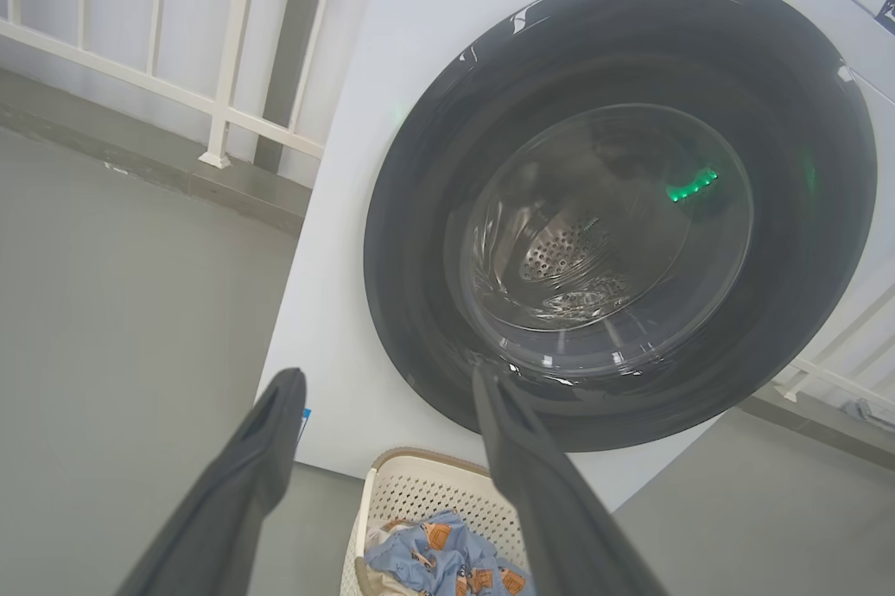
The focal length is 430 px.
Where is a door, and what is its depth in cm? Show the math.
Location: (419, 258)
Edge pixels: (366, 226), (868, 226)
Apparent size = 868 − 366 = 502 px
Physical size ≈ 45.3 cm
Distance = focal length × physical size ÷ apparent size = 430 × 45.3 ÷ 502 = 38.8 cm
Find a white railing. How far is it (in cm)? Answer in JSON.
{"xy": [220, 103], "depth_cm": 105.8}
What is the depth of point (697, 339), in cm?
46.7
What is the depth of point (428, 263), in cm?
42.9
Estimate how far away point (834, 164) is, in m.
0.346
